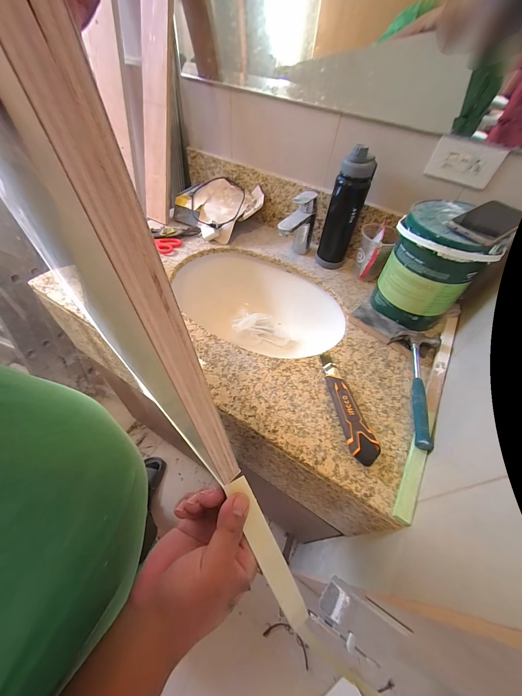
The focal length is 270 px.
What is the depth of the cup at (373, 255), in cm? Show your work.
Edges: (382, 222), (371, 281)
True span ≈ 15.4 cm
Apparent span = √((382 − 371)² + (281 − 222)²) = 60 px
Depth = focal length × true span ÷ apparent span = 270 × 15.4 ÷ 60 = 69.3 cm
